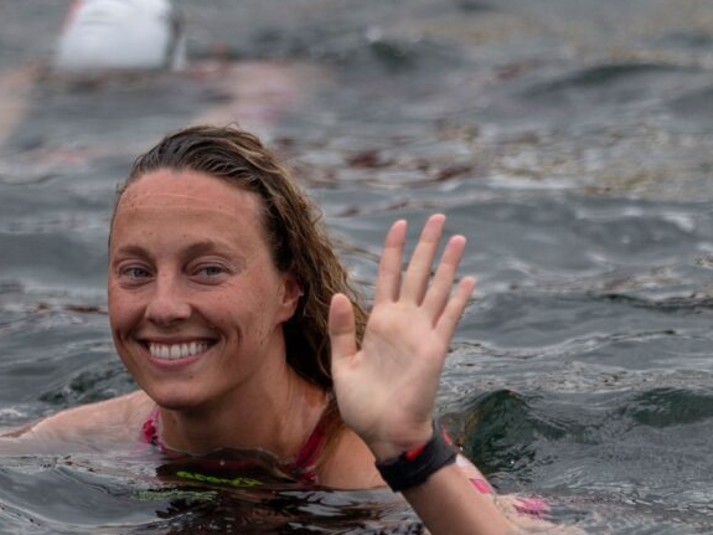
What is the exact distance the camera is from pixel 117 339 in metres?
5.46

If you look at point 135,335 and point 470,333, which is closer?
point 135,335

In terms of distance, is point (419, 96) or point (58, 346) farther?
point (419, 96)

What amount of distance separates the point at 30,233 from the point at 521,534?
16.3 ft

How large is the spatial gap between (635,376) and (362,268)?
2209 millimetres

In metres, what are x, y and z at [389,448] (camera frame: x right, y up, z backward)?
(0.08, -0.45, -4.80)

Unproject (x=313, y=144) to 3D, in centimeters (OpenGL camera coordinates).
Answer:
(-27, 75, -1179)

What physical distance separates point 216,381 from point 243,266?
334mm

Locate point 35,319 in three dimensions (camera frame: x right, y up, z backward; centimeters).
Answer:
(-142, -23, -847)

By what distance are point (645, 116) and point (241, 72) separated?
2993 mm

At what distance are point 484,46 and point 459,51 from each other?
27 centimetres

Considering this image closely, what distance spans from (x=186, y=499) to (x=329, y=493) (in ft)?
1.43

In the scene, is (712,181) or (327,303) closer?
(327,303)

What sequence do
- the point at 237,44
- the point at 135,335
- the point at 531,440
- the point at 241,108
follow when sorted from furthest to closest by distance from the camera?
the point at 237,44
the point at 241,108
the point at 531,440
the point at 135,335

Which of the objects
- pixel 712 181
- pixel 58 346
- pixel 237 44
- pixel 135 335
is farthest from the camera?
pixel 237 44

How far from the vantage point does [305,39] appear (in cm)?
1467

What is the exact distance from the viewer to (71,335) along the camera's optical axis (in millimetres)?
8222

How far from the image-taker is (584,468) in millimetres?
6514

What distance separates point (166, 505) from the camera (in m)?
5.84

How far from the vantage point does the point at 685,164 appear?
1087 centimetres

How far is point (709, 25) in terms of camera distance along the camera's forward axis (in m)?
14.4

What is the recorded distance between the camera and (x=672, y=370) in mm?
7423

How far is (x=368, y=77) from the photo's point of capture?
13.5m
